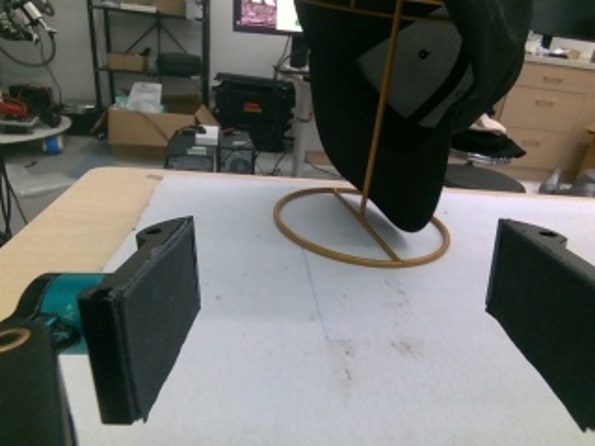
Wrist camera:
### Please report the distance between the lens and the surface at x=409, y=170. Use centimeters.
31.0 centimeters.

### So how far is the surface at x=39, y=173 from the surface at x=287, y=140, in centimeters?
Close to 153.4 centimeters.

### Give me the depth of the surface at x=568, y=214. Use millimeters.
About 451 millimeters.

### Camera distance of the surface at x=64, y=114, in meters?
Maybe 2.751 meters.

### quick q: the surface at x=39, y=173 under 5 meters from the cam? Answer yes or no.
Yes

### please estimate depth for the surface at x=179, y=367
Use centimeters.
Depth: 19.9 centimeters.

